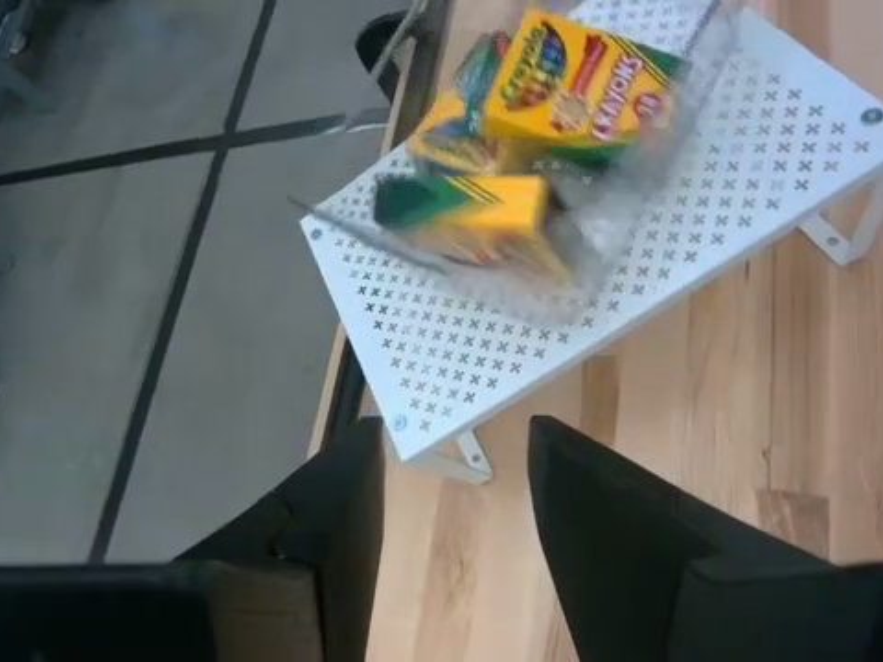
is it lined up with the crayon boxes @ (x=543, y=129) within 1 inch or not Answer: no
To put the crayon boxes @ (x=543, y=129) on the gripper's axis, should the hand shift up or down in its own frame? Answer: up
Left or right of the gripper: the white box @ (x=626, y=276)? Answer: right
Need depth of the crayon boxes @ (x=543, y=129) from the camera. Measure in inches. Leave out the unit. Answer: 12.9
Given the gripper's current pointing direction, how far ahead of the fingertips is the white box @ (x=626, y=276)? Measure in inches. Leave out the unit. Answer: 9.1
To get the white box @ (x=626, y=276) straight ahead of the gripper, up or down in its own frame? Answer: down
